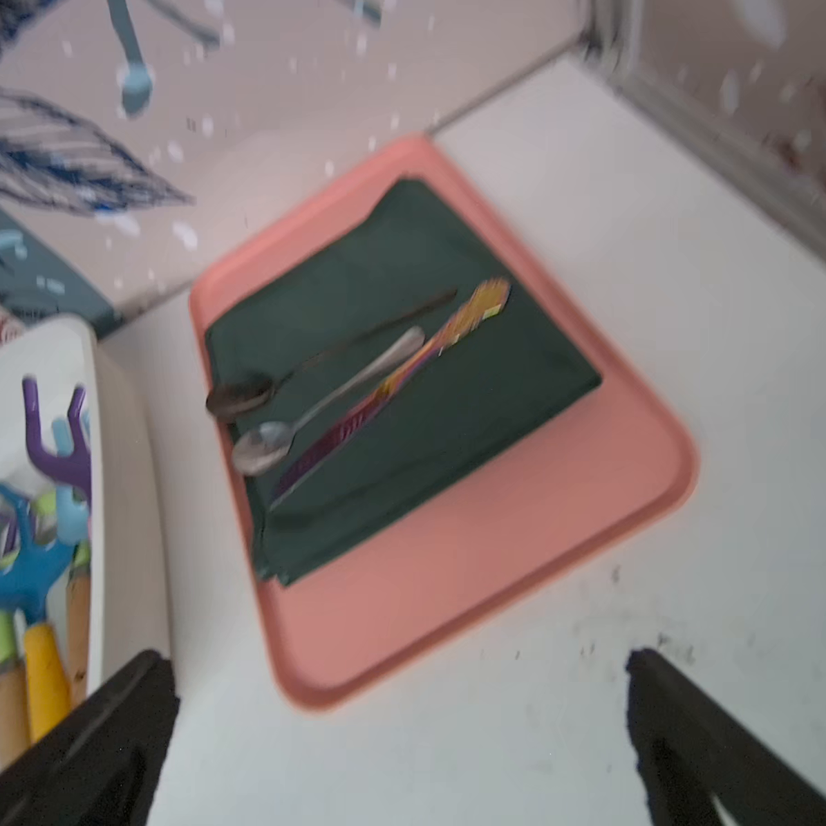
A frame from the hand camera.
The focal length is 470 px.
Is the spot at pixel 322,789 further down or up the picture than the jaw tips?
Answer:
down
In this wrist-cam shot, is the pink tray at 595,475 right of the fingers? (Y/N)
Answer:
Y
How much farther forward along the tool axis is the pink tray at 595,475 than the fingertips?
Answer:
163 mm
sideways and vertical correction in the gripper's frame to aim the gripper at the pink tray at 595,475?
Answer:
right 116 mm, down 66 mm
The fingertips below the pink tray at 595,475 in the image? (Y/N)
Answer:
Y
